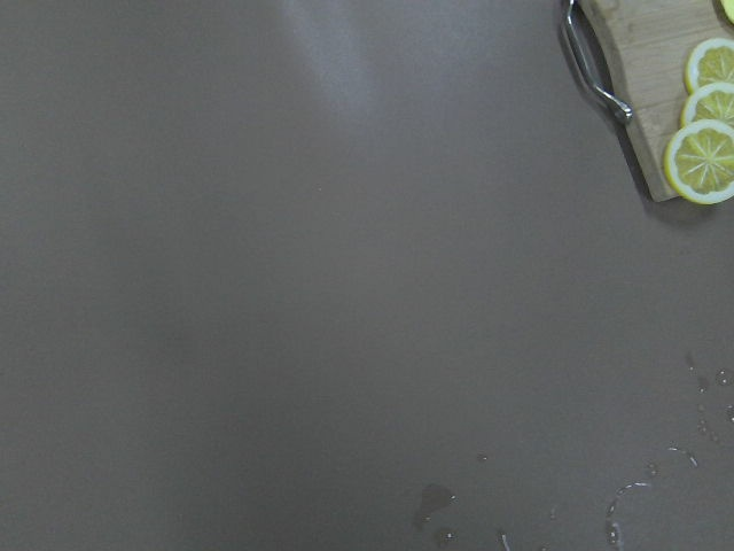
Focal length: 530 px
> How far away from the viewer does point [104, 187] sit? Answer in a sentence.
Seen from the camera, point [104, 187] lies at a depth of 13.6 inches.
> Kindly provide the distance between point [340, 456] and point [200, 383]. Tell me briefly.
From point [340, 456] to point [200, 383] it is 3.9 inches.
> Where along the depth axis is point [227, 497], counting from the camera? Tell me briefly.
Judging by eye, point [227, 497] is 12.8 inches from the camera.
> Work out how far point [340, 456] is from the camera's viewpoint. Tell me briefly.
The distance between the lens and point [340, 456] is 13.2 inches.
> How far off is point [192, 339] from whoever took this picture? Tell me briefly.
The camera is separated from point [192, 339] by 13.2 inches.
